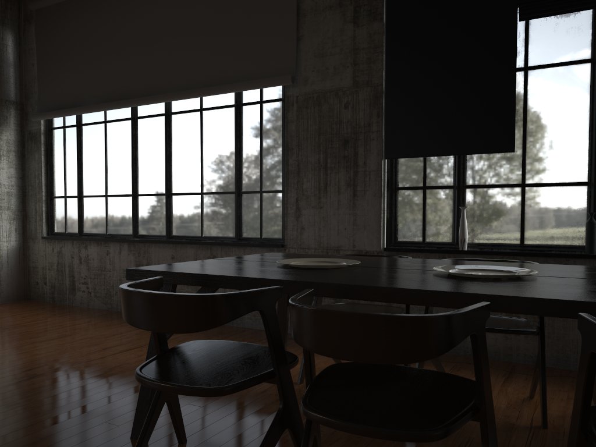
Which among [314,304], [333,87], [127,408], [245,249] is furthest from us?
[245,249]

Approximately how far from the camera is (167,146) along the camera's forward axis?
6.66 m

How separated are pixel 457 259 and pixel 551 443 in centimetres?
145

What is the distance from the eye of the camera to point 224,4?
19.7ft

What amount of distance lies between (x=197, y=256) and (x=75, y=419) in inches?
127

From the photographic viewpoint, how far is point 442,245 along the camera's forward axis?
16.4ft

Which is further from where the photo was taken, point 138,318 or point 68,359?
point 68,359

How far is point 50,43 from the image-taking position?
753cm

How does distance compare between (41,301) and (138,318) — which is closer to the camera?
(138,318)

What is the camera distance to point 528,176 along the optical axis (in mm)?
4624

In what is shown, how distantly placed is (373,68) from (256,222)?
2.15 metres

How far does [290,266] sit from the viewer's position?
3.14 metres

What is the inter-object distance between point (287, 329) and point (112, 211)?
4.04 metres

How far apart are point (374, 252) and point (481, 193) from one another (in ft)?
3.85

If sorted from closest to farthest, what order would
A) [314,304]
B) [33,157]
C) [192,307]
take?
[192,307] → [314,304] → [33,157]

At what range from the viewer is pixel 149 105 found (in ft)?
22.4

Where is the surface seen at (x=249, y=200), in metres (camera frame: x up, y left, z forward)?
(0.47, 0.57, 6.10)

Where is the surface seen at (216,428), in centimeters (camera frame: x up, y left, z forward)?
(-116, 51, 319)

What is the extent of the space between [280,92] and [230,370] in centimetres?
411

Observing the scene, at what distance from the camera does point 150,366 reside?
2.50 m

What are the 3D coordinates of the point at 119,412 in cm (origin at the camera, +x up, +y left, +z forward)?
(-115, 119, 344)

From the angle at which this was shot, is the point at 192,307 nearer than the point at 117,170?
Yes

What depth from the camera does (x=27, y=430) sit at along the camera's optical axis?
3142 mm
